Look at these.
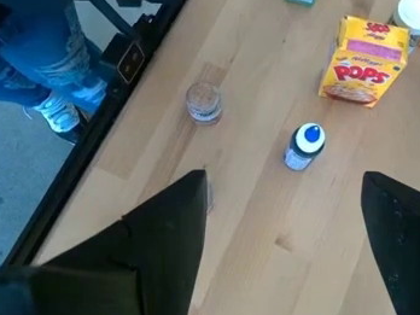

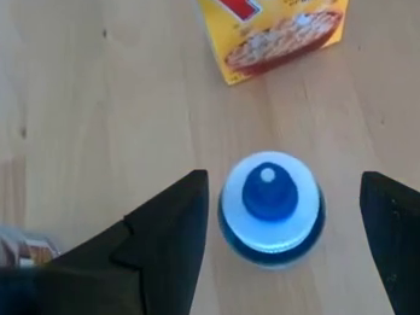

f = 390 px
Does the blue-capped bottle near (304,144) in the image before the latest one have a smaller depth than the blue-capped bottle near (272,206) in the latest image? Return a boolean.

False

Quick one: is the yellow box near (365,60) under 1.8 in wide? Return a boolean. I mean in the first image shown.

False

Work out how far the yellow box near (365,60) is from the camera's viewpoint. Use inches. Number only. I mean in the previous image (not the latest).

15.9

